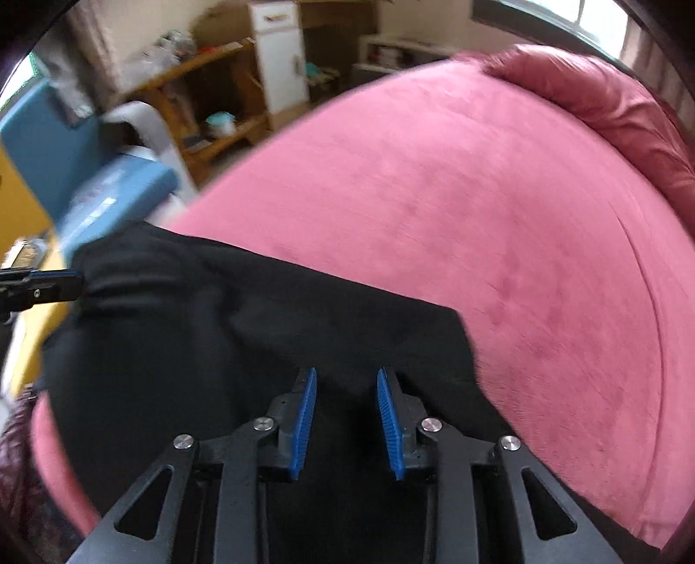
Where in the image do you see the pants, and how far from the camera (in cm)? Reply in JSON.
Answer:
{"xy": [261, 313], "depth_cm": 16.0}

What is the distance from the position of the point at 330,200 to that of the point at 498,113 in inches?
14.01

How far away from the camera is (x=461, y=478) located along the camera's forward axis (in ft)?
0.176

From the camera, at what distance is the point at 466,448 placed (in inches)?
2.56

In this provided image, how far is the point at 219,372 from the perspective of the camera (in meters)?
0.141

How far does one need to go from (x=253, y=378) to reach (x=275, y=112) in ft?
4.540

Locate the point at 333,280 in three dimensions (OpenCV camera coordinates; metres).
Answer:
(-0.009, -0.014, 0.168)

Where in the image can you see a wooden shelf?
[209, 87]

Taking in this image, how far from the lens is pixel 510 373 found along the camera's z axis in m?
0.140

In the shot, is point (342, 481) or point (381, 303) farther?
point (381, 303)

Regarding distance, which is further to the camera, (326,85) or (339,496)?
(326,85)

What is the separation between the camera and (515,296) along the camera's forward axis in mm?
163

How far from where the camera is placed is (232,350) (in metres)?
0.147

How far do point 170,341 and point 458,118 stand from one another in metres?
0.428

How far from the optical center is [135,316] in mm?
160

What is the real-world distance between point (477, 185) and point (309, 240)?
170mm

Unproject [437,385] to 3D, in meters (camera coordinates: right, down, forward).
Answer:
(0.048, 0.044, 0.132)

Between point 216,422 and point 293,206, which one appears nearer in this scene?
point 216,422

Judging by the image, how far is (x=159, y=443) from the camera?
0.394ft
